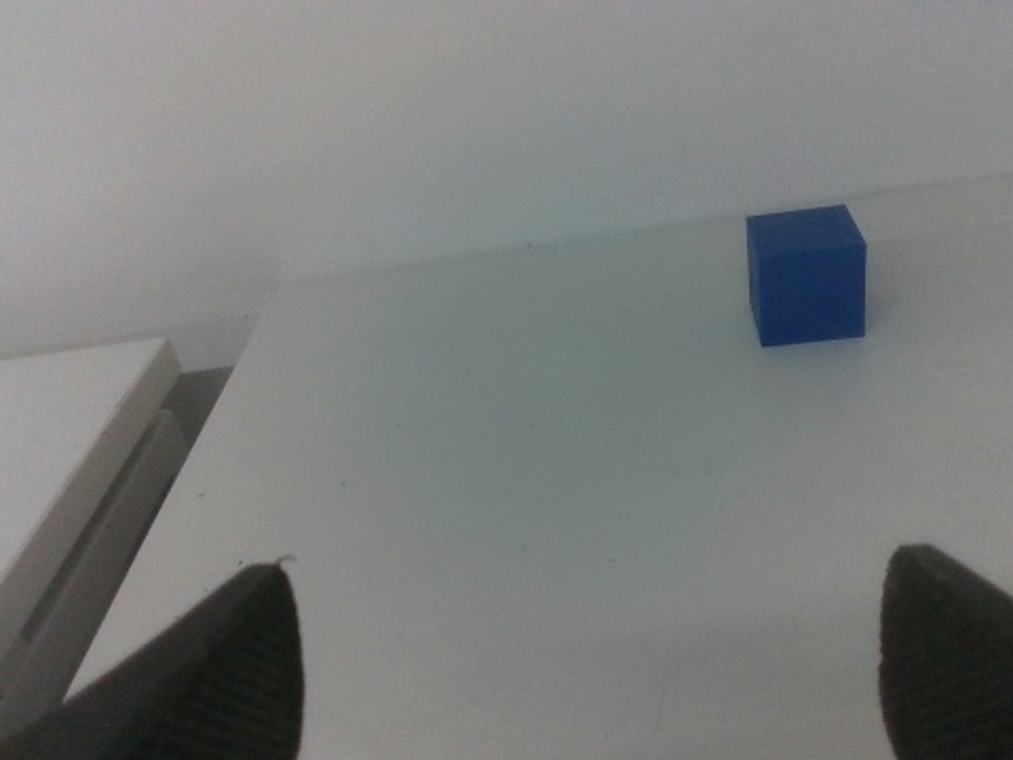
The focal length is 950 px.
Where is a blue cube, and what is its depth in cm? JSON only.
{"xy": [809, 275], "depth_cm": 44.6}
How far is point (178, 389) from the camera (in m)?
0.583
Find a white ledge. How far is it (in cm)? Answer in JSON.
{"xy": [11, 476], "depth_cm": 48.3}
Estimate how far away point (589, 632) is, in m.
0.340
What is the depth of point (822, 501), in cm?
37.8
